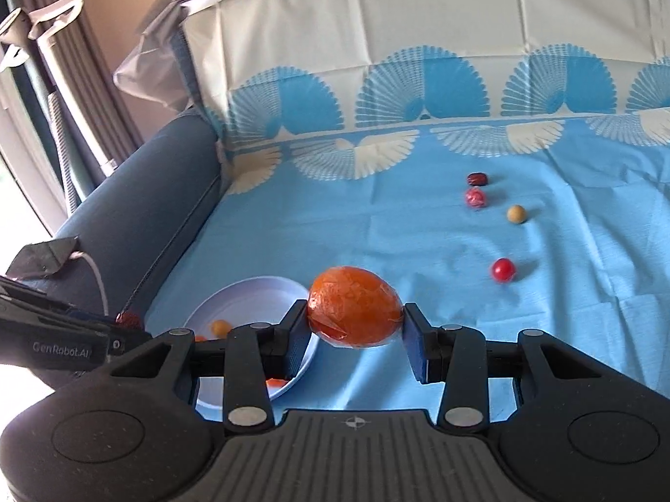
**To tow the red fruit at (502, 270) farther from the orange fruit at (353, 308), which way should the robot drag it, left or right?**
Right

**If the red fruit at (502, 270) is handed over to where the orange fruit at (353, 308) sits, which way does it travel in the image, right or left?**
Left

